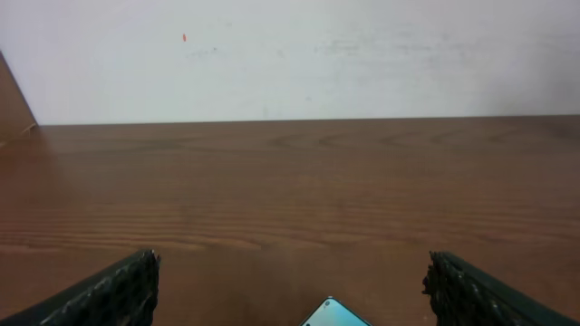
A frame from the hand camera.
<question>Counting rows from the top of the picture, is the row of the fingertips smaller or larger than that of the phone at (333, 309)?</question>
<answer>smaller</answer>
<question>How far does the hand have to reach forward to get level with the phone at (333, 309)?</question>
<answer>3.9 inches</answer>
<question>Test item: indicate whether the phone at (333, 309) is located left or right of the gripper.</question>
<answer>right</answer>
